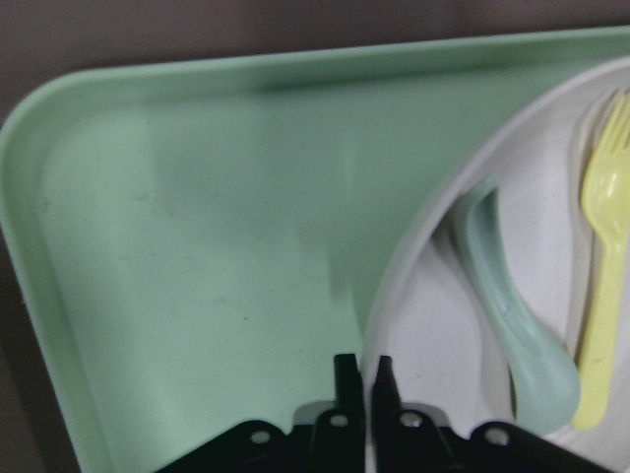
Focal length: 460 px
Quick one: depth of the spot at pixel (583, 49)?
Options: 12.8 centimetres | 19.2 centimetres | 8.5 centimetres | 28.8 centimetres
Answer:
19.2 centimetres
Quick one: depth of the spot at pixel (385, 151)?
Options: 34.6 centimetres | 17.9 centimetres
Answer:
17.9 centimetres
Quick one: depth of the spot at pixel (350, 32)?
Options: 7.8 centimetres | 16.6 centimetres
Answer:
16.6 centimetres
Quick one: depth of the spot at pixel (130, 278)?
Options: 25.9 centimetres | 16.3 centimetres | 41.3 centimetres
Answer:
16.3 centimetres
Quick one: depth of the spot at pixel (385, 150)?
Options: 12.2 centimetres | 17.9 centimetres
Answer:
17.9 centimetres
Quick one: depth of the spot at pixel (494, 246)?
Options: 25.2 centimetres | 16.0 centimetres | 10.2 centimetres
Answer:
16.0 centimetres
